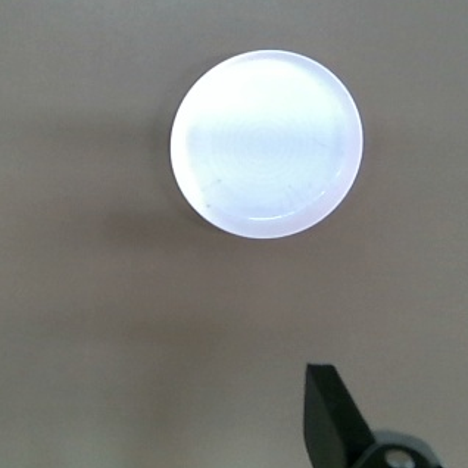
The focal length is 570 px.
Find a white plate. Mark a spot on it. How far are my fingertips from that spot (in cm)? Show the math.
Where the fingertips would meet: pixel (142, 377), depth ≈ 16.4 cm
White plate: pixel (267, 139), depth ≈ 56.2 cm
Forward = object depth - fingertip depth = 56.2 - 16.4 = 39.8 cm
Right of the fingertips ≈ 9.6 cm
Down from the fingertips ≈ -9.0 cm
Distance = √(forward² + right² + down²) = √(39.8² + 9.6² + (-9.0)²) = 41.9 cm
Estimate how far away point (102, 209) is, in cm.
58.2
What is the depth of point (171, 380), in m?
0.626
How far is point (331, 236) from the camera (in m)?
0.589
